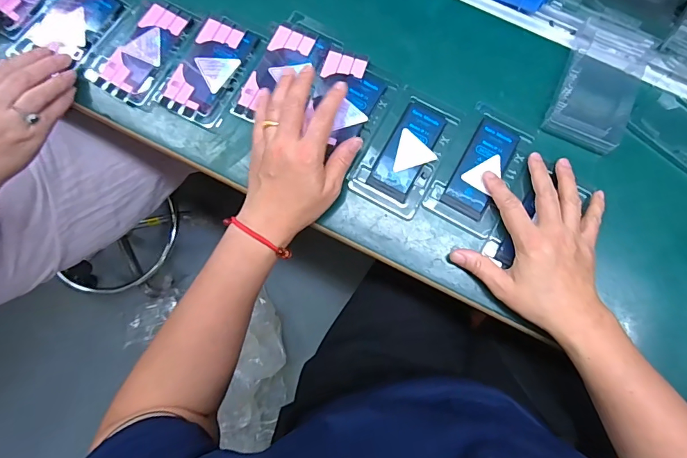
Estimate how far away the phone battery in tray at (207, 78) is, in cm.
43.5
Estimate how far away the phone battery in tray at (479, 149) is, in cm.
41.7
